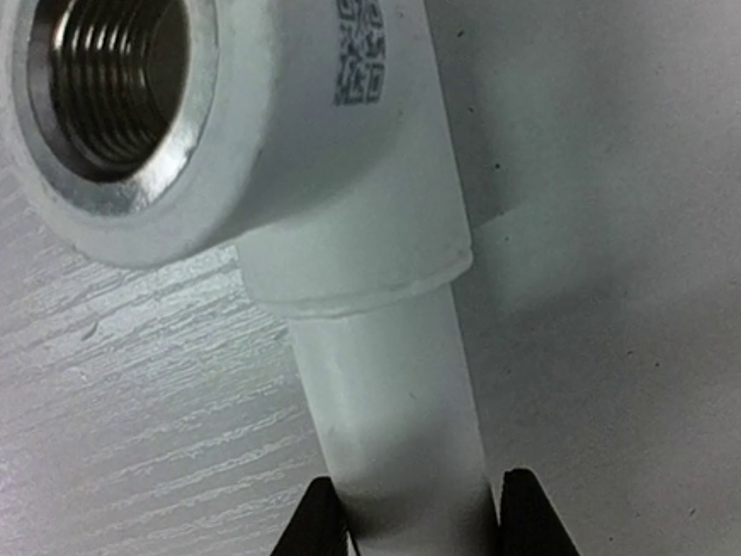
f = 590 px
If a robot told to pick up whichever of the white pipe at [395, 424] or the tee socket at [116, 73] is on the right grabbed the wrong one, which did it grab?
The tee socket.
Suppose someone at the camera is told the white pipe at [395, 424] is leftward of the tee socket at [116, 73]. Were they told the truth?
No.
